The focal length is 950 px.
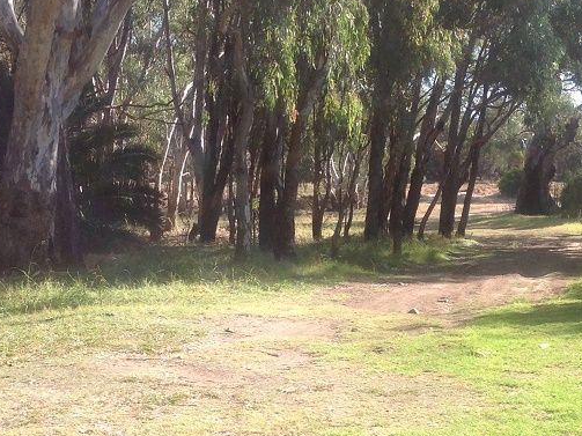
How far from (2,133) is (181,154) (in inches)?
583

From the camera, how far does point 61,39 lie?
48.8 feet

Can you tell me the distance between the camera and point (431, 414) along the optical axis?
7157 mm

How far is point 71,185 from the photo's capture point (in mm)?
17310

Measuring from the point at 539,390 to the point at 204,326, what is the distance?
4.43m

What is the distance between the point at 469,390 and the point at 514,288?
27.4ft

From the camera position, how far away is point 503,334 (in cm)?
1066

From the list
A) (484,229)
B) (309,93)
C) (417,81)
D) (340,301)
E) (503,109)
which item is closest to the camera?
(340,301)

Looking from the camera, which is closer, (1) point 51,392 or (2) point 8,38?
(1) point 51,392

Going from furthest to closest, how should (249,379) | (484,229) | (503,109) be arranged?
(484,229) → (503,109) → (249,379)

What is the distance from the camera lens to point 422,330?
11324 mm

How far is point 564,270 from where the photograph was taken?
19524 mm

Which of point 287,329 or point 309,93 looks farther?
point 309,93

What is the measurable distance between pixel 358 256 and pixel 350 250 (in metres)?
0.62

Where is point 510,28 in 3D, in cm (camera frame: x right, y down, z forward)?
(514, -443, 2231)

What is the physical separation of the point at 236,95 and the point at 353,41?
13.9ft

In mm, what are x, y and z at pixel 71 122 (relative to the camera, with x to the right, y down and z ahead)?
(-4630, -2022, 19942)

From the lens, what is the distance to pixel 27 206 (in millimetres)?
15071

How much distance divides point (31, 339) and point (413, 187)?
724 inches

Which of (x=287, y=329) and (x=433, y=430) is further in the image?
(x=287, y=329)

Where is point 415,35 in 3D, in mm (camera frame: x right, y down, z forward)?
(2515, -3679, 19193)

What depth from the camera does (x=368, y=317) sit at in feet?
41.2

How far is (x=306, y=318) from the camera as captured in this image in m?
12.2
